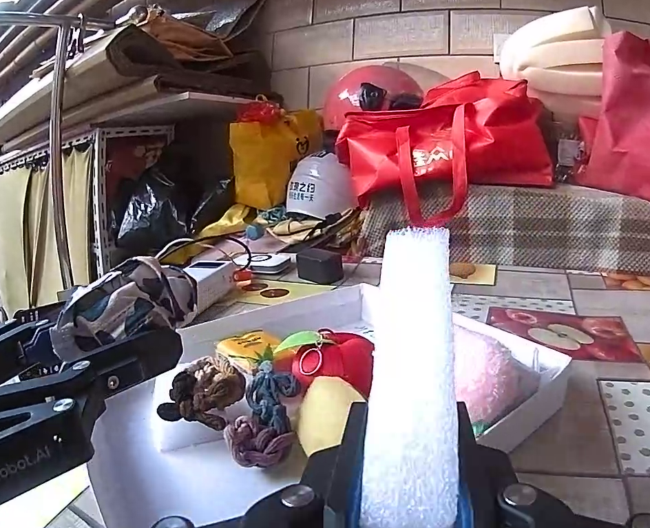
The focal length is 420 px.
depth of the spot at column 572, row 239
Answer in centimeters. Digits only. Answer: 65.0
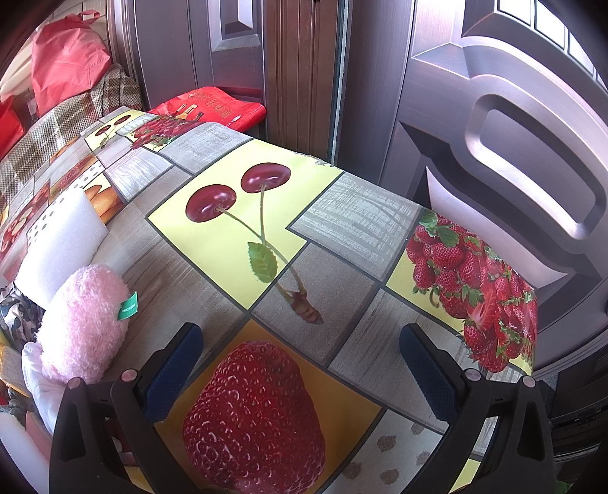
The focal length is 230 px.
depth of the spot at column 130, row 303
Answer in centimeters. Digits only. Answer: 9.1
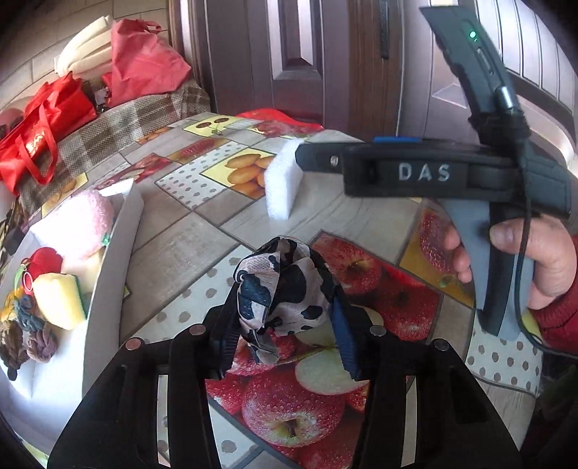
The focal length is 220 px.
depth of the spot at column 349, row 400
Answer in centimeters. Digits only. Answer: 9.9
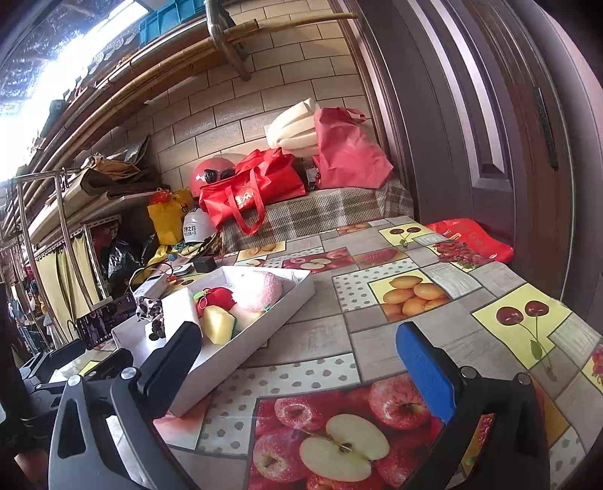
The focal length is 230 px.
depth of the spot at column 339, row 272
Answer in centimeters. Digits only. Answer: 45.0
